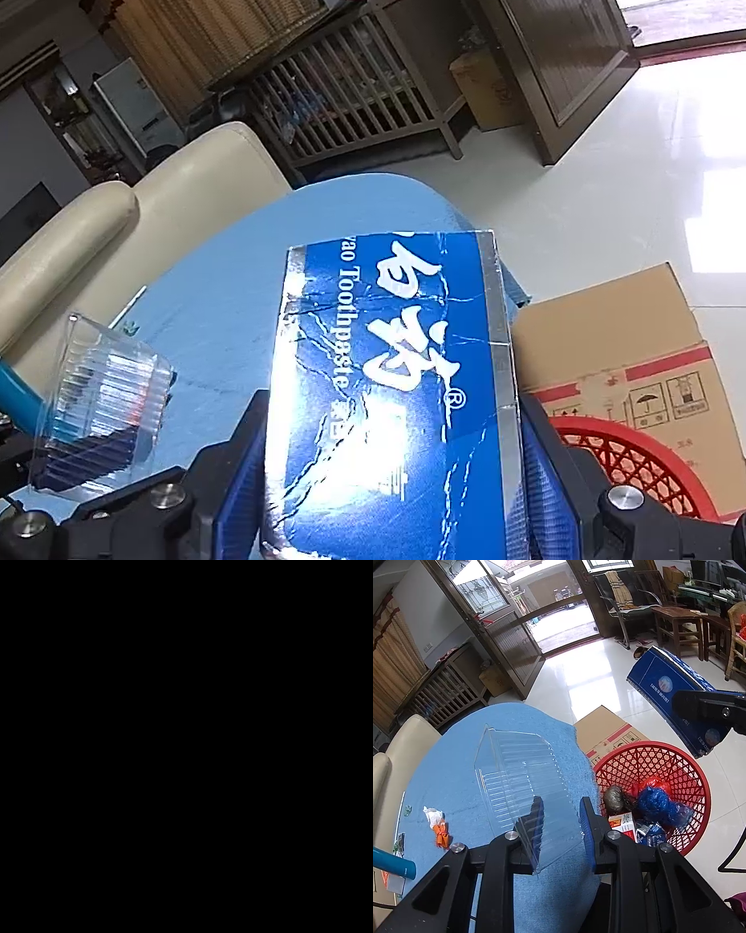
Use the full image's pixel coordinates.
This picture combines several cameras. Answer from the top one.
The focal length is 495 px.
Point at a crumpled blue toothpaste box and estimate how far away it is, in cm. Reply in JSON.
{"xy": [395, 395], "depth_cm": 10.7}
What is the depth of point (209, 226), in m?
1.119
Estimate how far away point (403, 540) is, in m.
0.090
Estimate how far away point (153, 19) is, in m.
3.511
